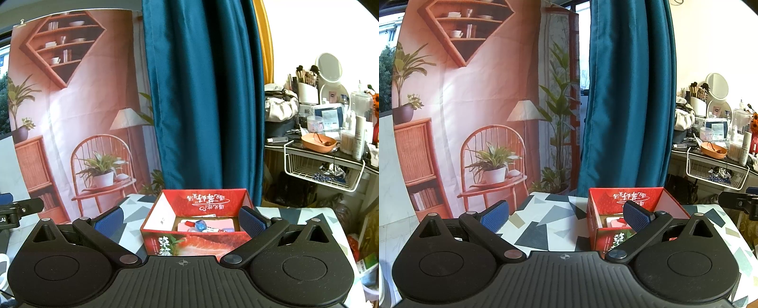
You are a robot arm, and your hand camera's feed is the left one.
- the spot at (59, 212) or the red cap at (189, 223) farther away: spot at (59, 212)
- the spot at (166, 157) depth estimate (centimetres): 71
- farther from viewpoint the spot at (282, 136) vs the spot at (160, 235): spot at (282, 136)
- direct distance the spot at (223, 34)–the red cap at (189, 223) (centimetres): 66
- camera range to the spot at (235, 88) (centimetres): 55
